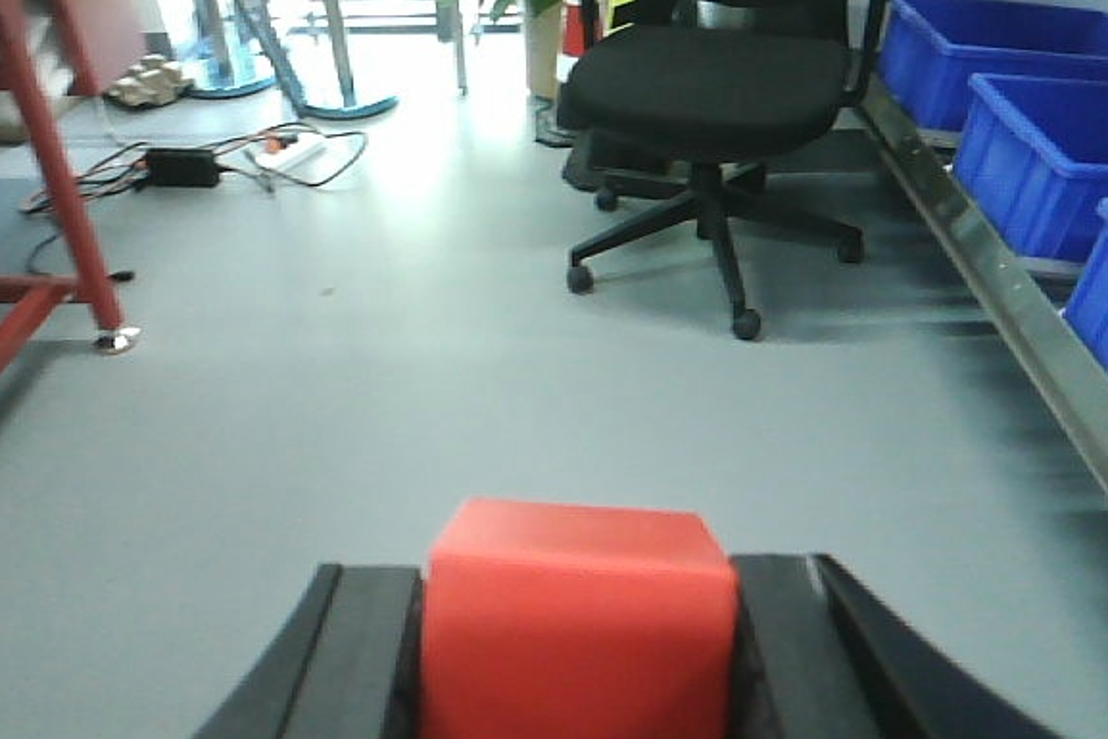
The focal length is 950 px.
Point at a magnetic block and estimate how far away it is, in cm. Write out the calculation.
Position in the image: (577, 624)
Edges: (422, 673), (727, 689)
Apparent span = √((727 − 422)² + (689 − 673)²) = 305 px
Real span ≈ 3.0 cm
Distance from the camera = focal length × real span ÷ apparent span = 950 × 3.0 ÷ 305 = 9.3 cm
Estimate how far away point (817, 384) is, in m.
1.711
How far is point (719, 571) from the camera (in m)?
0.104
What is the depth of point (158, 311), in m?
1.957
